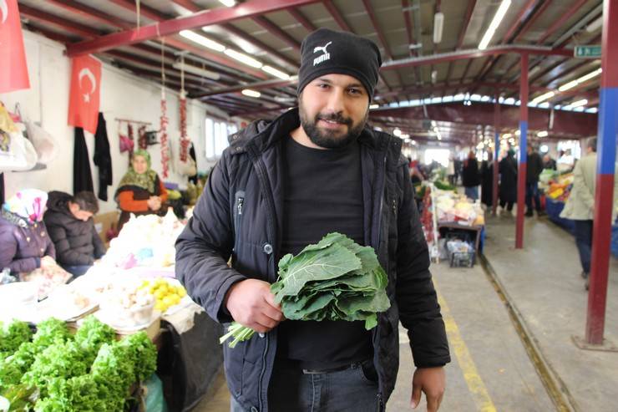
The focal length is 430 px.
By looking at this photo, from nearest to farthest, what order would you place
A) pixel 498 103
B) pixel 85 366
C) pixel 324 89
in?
pixel 324 89
pixel 85 366
pixel 498 103

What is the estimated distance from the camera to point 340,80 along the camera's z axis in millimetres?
1472

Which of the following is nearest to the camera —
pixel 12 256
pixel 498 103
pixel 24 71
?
pixel 24 71

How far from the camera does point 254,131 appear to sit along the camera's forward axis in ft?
5.14

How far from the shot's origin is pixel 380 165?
62.0 inches

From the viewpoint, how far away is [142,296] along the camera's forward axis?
2924 millimetres

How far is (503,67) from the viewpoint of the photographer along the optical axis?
12.7 metres

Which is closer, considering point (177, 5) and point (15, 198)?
point (15, 198)

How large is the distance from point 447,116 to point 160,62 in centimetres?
1296

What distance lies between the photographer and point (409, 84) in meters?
15.1

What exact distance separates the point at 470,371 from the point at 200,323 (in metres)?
2.51

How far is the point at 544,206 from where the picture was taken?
13.8 metres

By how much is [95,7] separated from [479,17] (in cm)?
651

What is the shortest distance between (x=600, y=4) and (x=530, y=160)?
6.29m

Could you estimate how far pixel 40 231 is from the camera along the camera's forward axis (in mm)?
4637

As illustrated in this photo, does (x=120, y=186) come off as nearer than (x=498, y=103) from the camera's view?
Yes

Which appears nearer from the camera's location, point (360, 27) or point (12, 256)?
point (12, 256)

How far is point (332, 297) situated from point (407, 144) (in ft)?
112

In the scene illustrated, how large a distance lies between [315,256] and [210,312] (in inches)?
14.7

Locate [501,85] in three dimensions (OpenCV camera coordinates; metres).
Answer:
(6.35, -3.97, 14.23)

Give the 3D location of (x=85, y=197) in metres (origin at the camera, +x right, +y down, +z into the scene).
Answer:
(-2.76, -0.10, 5.32)

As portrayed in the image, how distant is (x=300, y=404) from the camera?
1.49 meters

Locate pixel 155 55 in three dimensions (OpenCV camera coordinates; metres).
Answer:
(-3.08, -3.02, 8.67)
